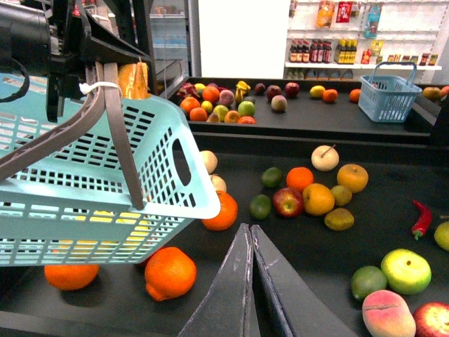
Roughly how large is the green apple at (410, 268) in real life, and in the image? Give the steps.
Real size ≈ 8.9 cm
Endpoints: (388, 280), (426, 261)
Apparent size = √((426 − 388)² + (280 − 261)²) = 42 px
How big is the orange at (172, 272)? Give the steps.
Real size ≈ 9.8 cm
Endpoints: (144, 276), (196, 270)
Apparent size = √((196 − 144)² + (276 − 270)²) = 52 px
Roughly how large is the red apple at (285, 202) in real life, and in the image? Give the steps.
Real size ≈ 8.1 cm
Endpoints: (272, 202), (303, 202)
Apparent size = 303 − 272 = 31 px
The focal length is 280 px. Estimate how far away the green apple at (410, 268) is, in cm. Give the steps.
Distance = focal length × real size / apparent size = 280 × 8.9 / 42 = 59.3 cm
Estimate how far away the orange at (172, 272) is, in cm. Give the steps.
Distance = focal length × real size / apparent size = 280 × 9.8 / 52 = 52.8 cm
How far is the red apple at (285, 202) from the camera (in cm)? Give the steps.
Distance = focal length × real size / apparent size = 280 × 8.1 / 31 = 73.2 cm
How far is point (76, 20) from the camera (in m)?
0.23
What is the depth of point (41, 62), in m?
0.23
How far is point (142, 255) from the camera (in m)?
0.47
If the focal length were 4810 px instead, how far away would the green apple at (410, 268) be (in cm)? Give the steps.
Distance = focal length × real size / apparent size = 4810 × 8.9 / 42 = 1019.3 cm
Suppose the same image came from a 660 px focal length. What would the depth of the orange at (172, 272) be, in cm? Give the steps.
Distance = focal length × real size / apparent size = 660 × 9.8 / 52 = 124.4 cm
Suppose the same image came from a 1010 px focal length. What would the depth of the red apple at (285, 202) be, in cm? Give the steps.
Distance = focal length × real size / apparent size = 1010 × 8.1 / 31 = 263.9 cm
